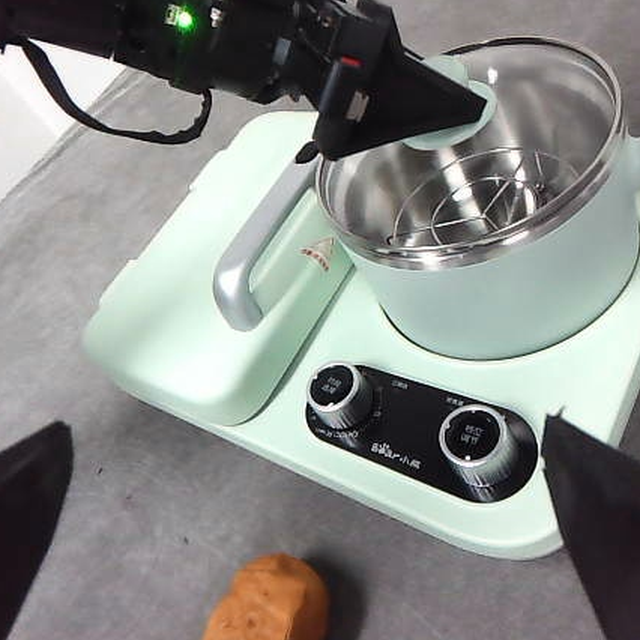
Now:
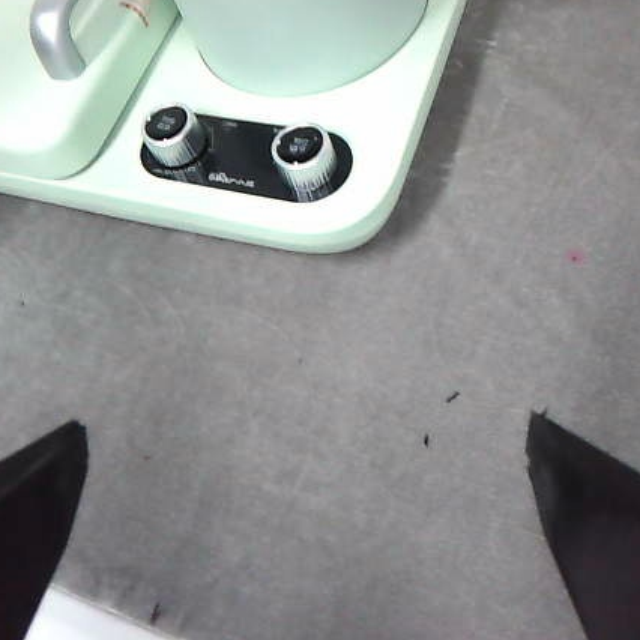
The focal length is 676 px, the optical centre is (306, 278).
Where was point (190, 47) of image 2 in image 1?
[368, 290]
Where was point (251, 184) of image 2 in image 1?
[417, 464]
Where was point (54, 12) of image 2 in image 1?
[235, 270]
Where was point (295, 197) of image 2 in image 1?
[465, 492]
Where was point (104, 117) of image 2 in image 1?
[275, 366]
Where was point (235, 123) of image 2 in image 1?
[406, 384]
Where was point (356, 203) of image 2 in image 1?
[539, 513]
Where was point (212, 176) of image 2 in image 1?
[375, 447]
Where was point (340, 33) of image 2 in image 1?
[525, 307]
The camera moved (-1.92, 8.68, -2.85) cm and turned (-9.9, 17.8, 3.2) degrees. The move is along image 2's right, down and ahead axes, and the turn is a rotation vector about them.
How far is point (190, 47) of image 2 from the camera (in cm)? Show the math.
Same point in image 1: (368, 290)
Lens distortion: small
With the camera's turn undone = (368, 290) rotated by (9.9, -17.8, -3.2) degrees = (152, 173)
Parallax in y = 173 - 47 = 126 px
Pixels from centre = 173 - 278 = -105 px
Depth = (focal length * move down - pixels from centre * move ahead) / parallax = (676 * 8.68 - (-105) * (-2.85)) / 126 = (5867.68 - 299.25) / 126 = 5568.43 / 126 = 44.2 cm
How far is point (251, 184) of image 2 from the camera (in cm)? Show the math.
Same point in image 1: (417, 464)
Lens distortion: small
With the camera's turn undone = (417, 464) rotated by (9.9, -17.8, -3.2) degrees = (211, 341)
Parallax in y = 341 - 184 = 157 px
Pixels from centre = 341 - 278 = 63 px
Depth = (focal length * move down - pixels from centre * move ahead) / parallax = (676 * 8.68 - 63 * (-2.85)) / 157 = (5867.68 - (-179.55)) / 157 = 6047.23 / 157 = 38.5 cm
